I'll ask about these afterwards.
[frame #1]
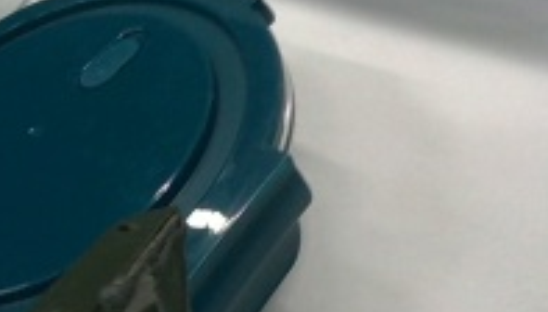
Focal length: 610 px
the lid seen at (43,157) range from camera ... 17.9cm
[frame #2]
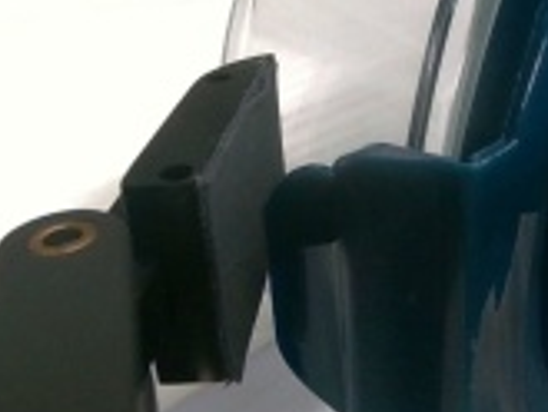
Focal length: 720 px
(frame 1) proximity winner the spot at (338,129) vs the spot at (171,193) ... the spot at (171,193)
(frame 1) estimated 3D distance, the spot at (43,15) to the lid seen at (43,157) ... 7.0cm
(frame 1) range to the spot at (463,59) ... 24.9cm
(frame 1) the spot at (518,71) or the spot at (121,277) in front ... the spot at (121,277)
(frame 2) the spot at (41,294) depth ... 7.1cm
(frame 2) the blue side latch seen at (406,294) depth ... 8.6cm
